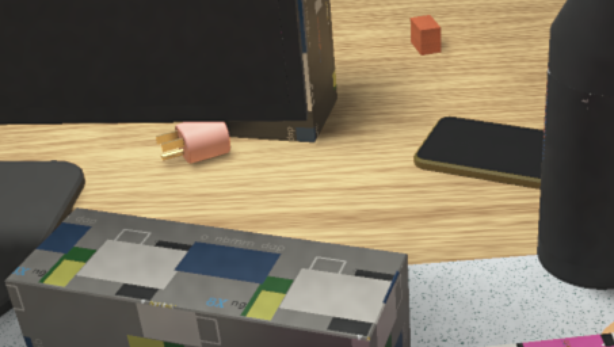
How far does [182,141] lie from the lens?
68.1cm

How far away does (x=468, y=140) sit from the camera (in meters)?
0.672

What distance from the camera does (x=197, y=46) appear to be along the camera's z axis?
1.748ft

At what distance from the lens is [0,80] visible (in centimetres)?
55.9

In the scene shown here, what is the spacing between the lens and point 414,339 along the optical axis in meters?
0.512

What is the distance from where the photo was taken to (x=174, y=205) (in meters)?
0.647

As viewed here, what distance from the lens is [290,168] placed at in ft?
2.214

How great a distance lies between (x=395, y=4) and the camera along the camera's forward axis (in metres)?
0.917
